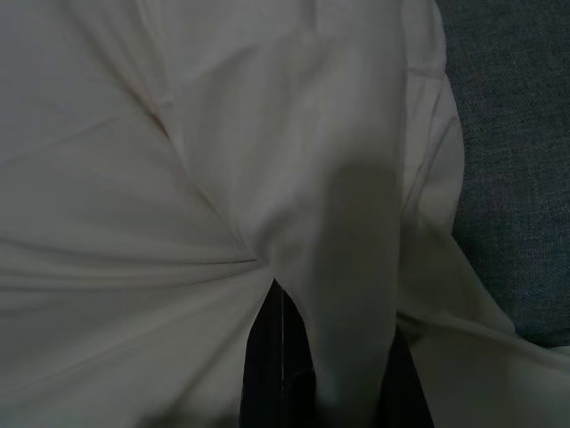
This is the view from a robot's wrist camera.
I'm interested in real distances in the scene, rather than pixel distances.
point-to-point distance pixel (116,219)–pixel (142,355): 4 cm
pixel (235,341) depth value: 10 cm
estimated depth of pixel (551,152): 12 cm
distance camera to pixel (142,355): 10 cm
